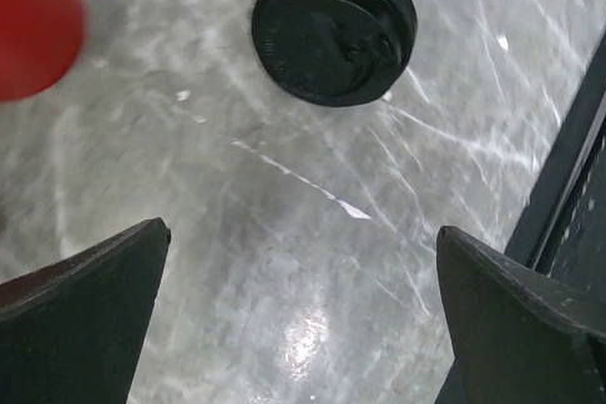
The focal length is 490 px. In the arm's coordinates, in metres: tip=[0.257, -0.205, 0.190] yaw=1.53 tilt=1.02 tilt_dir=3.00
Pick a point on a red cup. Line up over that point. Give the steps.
Red cup: at (3, 13)
Going straight down, the gripper lands at: (263, 239)
Offset right in the picture ≈ -0.130 m
Offset up in the picture ≈ 0.102 m
Picture right, in the arm's axes = (cos(yaw), sin(yaw)) = (cos(1.53), sin(1.53)) = (0.041, 0.999)
Picture up, in the arm's axes = (-sin(yaw), cos(yaw)) = (-0.999, 0.041)
Move = offset right · picture right + offset up · picture up = -0.130 · (0.041, 0.999) + 0.102 · (-0.999, 0.041) = (-0.107, -0.126) m
New position = tip + move = (0.257, -0.205) + (-0.107, -0.126) = (0.150, -0.331) m
Length of the move = √((-0.107)² + (-0.126)²) = 0.165 m
Lined up before the move (within 0.02 m)? 0.165 ≥ 0.02, so no
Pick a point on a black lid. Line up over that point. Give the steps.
Black lid: at (333, 19)
Going straight down, the gripper lands at: (263, 239)
Offset right in the picture ≈ 0.022 m
Offset up in the picture ≈ 0.103 m
Picture right, in the arm's axes = (cos(yaw), sin(yaw)) = (cos(1.53), sin(1.53)) = (0.041, 0.999)
Picture up, in the arm's axes = (-sin(yaw), cos(yaw)) = (-0.999, 0.041)
Move = offset right · picture right + offset up · picture up = 0.022 · (0.041, 0.999) + 0.103 · (-0.999, 0.041) = (-0.102, 0.026) m
New position = tip + move = (0.257, -0.205) + (-0.102, 0.026) = (0.155, -0.179) m
Length of the move = √((-0.102)² + 0.026²) = 0.105 m
Lined up before the move (within 0.02 m)? 0.105 ≥ 0.02, so no
